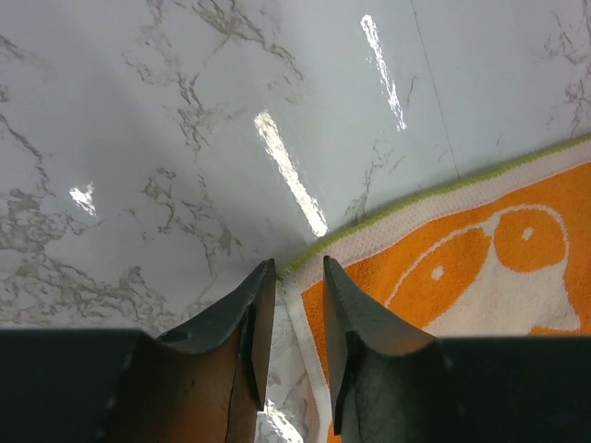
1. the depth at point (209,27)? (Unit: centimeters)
11.7 cm
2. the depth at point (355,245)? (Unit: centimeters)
16.2 cm
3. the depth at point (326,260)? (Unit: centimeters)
14.4 cm
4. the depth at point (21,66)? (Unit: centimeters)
10.2 cm
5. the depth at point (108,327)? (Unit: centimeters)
13.4 cm
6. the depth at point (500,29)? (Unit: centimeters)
16.2 cm
